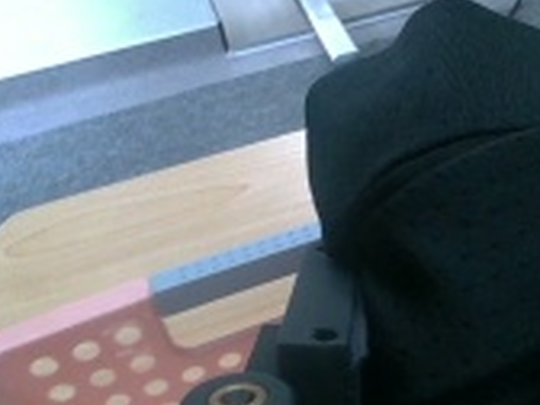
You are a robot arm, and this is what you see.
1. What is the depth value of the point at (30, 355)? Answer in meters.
0.261 m
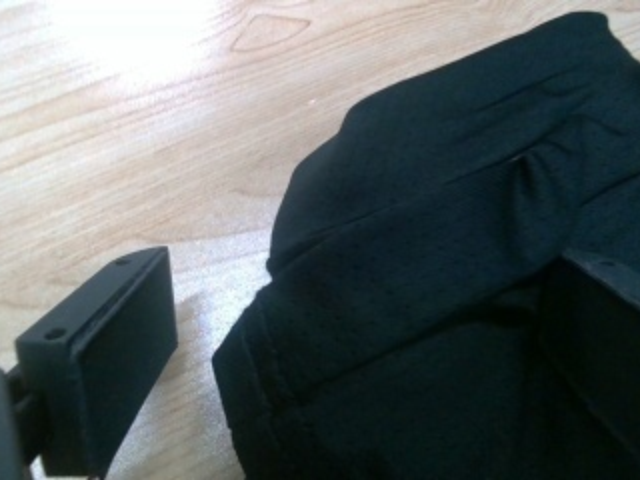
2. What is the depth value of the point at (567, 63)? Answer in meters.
0.102 m
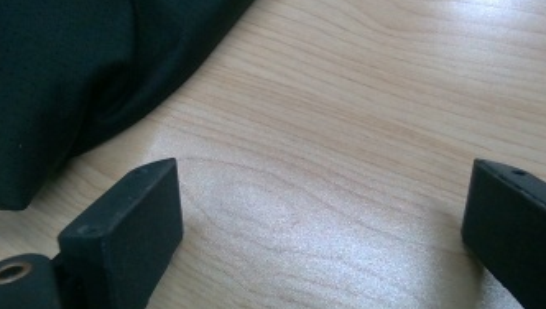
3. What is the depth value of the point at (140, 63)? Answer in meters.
0.121 m
